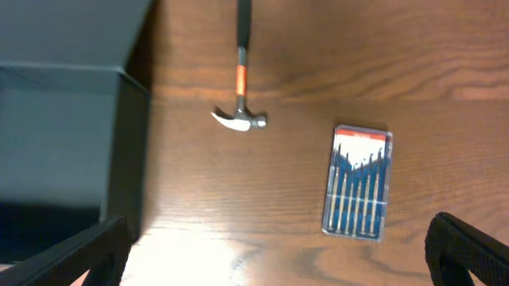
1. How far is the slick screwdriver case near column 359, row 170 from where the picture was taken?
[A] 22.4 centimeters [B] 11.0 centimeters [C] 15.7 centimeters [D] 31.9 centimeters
D
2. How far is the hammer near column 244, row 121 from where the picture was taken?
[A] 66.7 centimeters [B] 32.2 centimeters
B
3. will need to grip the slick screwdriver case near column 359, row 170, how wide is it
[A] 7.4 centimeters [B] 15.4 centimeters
A
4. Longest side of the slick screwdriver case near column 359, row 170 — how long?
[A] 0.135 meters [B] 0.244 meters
A
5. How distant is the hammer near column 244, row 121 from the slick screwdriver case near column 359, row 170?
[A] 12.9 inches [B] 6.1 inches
B
